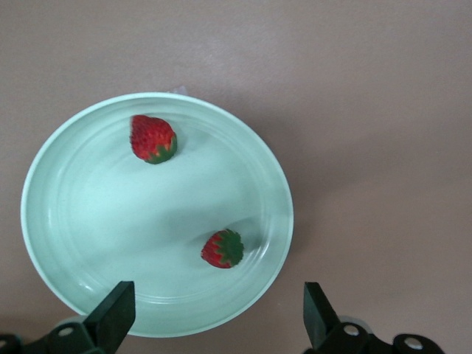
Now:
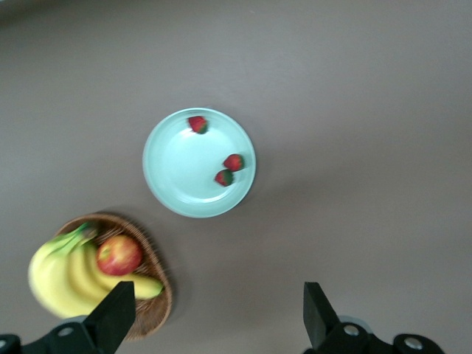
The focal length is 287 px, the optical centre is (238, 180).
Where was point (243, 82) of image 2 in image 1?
[263, 31]
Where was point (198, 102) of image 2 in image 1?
[152, 78]
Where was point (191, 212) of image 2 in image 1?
[152, 327]
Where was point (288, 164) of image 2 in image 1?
[354, 211]
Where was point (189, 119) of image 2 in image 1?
[131, 125]
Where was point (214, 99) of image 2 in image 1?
[192, 73]
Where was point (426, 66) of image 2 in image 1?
out of view
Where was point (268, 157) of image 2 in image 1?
[315, 199]
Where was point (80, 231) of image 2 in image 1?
out of view
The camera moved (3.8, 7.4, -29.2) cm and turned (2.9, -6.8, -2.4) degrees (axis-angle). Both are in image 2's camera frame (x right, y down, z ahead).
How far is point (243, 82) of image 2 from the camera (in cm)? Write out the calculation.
Match in image 1: (263, 31)
Lens distortion: small
Without the rotation = (263, 31) rotated by (-2.9, 6.8, 2.4) degrees = (303, 48)
Disparity in x = 303 - 243 = 60 px
Pixels from centre = 303 - 238 = 65 px
Depth = (focal length × move right - pixels from centre × move ahead) / disparity = (287 × 3.8 - 65 × (-29.2)) / 60 = (1090.6 - (-1898)) / 60 = 2988.6 / 60 = 49.8 cm
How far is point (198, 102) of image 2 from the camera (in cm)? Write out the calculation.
Match in image 1: (152, 78)
Lens distortion: small
Without the rotation = (152, 78) rotated by (-2.9, 6.8, 2.4) degrees = (193, 94)
Disparity in y = 94 - 102 = -8 px, too small to triangulate
Depth ≈ 50.8 cm
